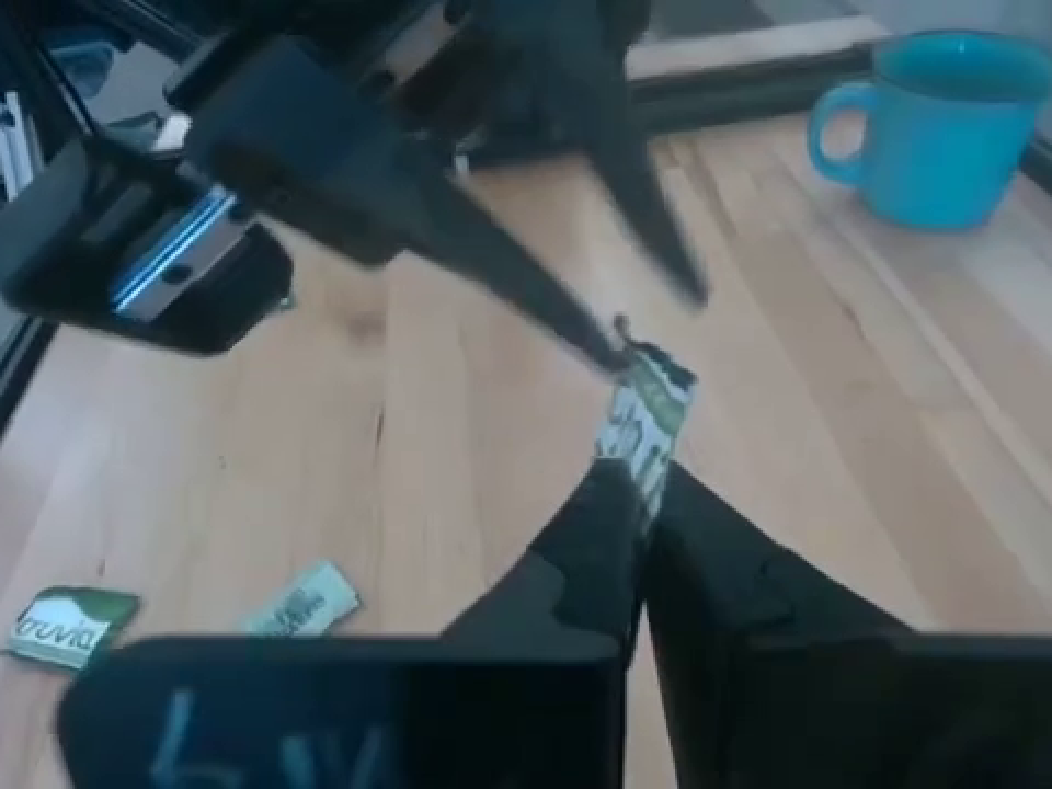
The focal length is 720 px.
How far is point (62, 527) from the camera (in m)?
0.37
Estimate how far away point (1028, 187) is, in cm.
51.6
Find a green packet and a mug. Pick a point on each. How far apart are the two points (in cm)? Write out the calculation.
Green packet: pixel (75, 616), depth ~ 32.9 cm
Mug: pixel (952, 163), depth ~ 45.1 cm
Difference in the image plane ~ 53.8 cm
Depth difference = 45.1 - 32.9 = 12.2 cm
Distance = sqrt(difference in the image plane**2 + depth difference**2) = sqrt(53.8**2 + 12.2**2) = 55.2 cm
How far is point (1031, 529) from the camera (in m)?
0.33
